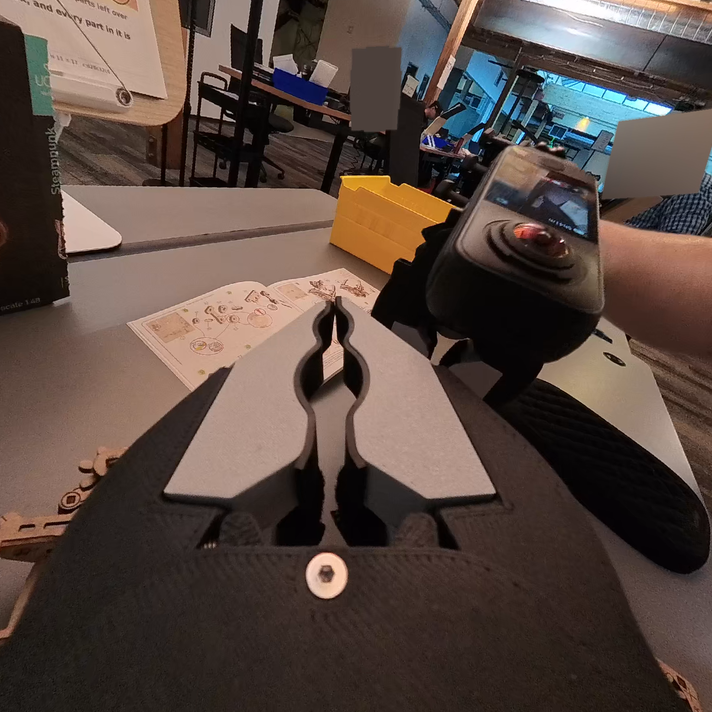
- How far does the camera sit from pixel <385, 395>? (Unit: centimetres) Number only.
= 8.8
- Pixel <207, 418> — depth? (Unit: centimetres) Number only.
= 8.0
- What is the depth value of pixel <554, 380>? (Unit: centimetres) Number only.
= 46.2
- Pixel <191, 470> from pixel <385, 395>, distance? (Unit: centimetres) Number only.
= 4.6
